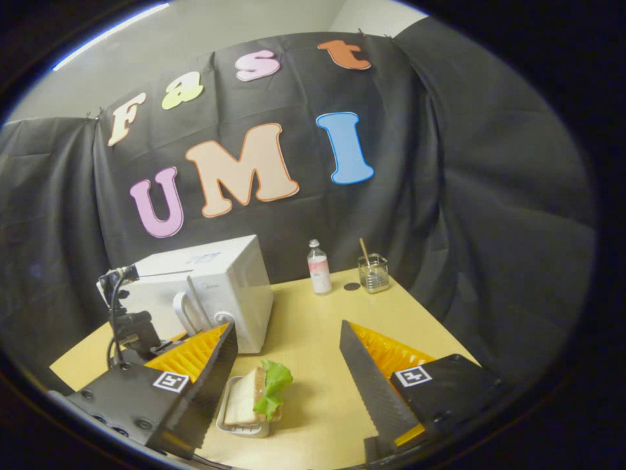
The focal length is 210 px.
Q1. For my depth test, please say which of the spot at pixel <319, 212> and the spot at pixel <406, 314> is the farther object.
A1. the spot at pixel <319, 212>

Q2. For my depth test, please say which of the spot at pixel <343, 200> and the spot at pixel <418, 338> is the farther object.
A2. the spot at pixel <343, 200>

Q3. Distance between the spot at pixel <406, 314> and the spot at pixel <418, 338> please
A3. 9.8 cm

Q4. Work out how far the spot at pixel <299, 168> is from the camera's viewpoint.
A4. 66.5 cm

Q5. I'd like the distance from the camera to the spot at pixel <339, 208>.
A5. 71.1 cm

Q6. The spot at pixel <361, 160> — depth?
A6. 67.3 cm

